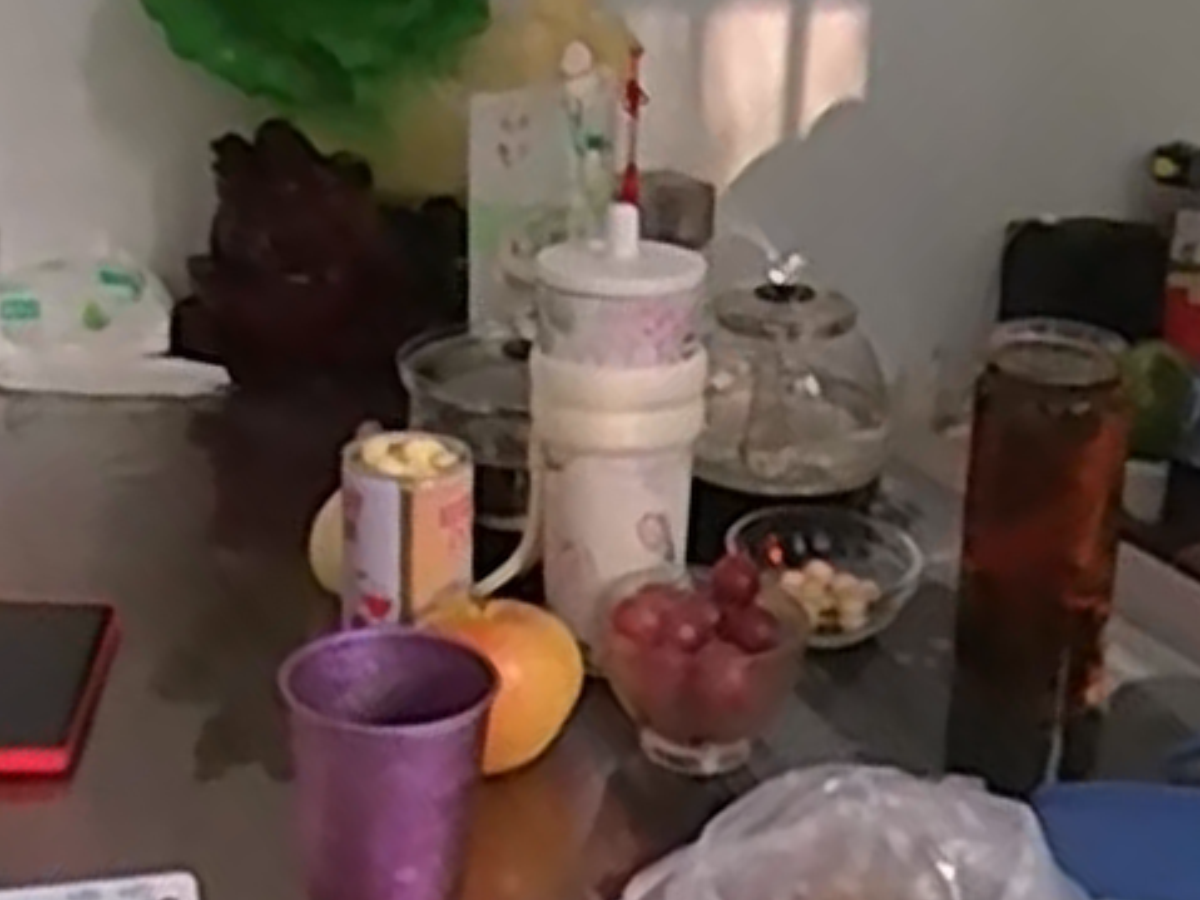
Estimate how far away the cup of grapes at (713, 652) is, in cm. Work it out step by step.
Opposite edges: (728, 554), (728, 774)
Physical size ≈ 10.6 cm
Apparent size = 774 - 554 = 220 px
Focal length ≈ 1790 px
Distance from the camera = focal length · physical size / apparent size = 1790 · 10.6 / 220 = 86.2 cm
